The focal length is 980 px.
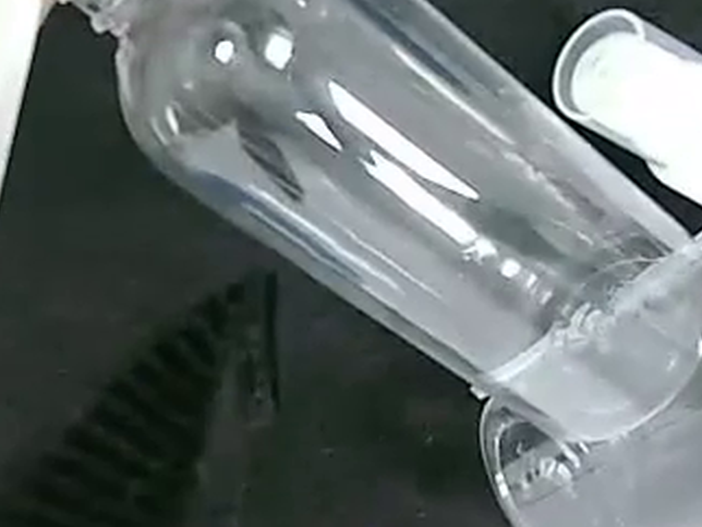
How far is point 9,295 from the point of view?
18.3 centimetres

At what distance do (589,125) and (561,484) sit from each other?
0.077 metres

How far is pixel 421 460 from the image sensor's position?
0.213 metres

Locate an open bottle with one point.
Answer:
(382, 179)

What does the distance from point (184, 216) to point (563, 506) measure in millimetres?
97

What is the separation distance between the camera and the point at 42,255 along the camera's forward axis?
179 mm

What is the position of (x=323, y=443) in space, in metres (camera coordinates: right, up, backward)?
(-0.006, -0.037, -0.209)

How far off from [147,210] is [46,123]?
22 mm

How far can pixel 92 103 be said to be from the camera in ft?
0.545

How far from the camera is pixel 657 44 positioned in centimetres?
15.9

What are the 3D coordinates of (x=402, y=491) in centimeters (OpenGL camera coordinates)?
(1.1, -4.9, -21.7)

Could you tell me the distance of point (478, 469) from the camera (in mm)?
215

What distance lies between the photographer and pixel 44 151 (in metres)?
0.170

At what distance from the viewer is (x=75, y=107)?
0.166 metres

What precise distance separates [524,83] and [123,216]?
74mm
